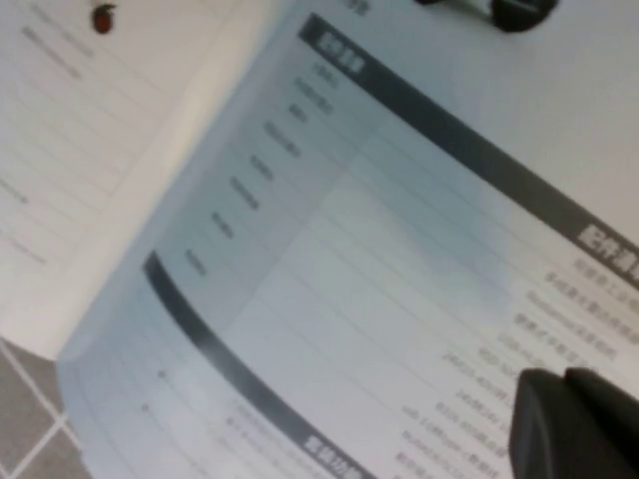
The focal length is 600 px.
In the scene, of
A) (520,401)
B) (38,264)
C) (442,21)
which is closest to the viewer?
(520,401)

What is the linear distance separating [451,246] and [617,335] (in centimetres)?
4.5

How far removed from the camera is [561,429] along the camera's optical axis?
0.304 feet

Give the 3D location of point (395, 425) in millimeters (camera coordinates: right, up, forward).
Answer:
(22, -48, 170)

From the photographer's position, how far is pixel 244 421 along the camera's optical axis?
7.35 inches

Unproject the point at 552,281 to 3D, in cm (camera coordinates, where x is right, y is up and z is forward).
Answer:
(5.9, -0.7, 15.2)

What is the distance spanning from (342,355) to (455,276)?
0.039 meters

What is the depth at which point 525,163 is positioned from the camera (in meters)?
0.152

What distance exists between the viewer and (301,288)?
0.578 ft

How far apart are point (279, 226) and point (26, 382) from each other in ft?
0.456

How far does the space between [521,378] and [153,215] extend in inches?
5.41

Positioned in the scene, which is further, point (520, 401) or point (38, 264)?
point (38, 264)

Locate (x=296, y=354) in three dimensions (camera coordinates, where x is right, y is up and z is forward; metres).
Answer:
(-0.006, -0.030, 0.178)

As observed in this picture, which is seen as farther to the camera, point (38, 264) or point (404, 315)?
point (38, 264)

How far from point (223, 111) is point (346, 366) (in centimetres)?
8.8

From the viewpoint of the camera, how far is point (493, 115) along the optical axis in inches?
6.04

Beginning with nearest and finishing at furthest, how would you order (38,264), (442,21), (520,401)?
(520,401)
(442,21)
(38,264)

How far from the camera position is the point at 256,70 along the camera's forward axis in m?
0.183

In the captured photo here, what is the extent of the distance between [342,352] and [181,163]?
83mm

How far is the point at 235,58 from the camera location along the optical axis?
187 mm

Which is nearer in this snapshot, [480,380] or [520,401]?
[520,401]

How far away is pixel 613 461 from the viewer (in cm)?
8.5

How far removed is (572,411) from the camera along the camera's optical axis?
0.098m
